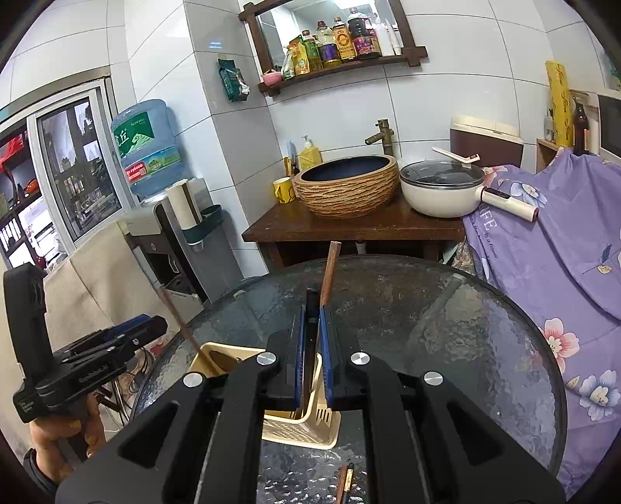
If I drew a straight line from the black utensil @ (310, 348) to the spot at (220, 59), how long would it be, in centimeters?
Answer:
~109.6 centimeters
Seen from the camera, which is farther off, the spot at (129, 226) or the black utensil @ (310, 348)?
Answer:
the spot at (129, 226)
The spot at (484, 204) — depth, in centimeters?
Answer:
~55.2 centimeters
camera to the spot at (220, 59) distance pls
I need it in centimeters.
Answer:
~70.4 centimeters
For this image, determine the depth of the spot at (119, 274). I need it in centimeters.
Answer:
~84.4 centimeters
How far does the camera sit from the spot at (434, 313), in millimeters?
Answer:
~384 millimeters
